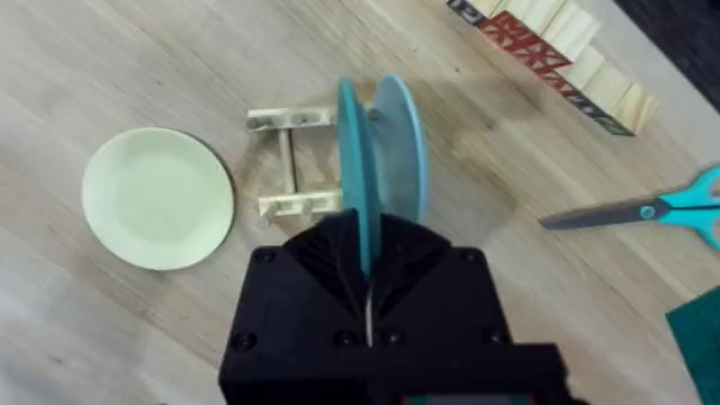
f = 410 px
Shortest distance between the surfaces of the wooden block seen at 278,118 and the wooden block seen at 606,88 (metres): 0.188
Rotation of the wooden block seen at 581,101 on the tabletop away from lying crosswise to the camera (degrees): 34
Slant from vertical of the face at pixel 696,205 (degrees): 87
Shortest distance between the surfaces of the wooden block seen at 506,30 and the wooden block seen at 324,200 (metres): 0.162
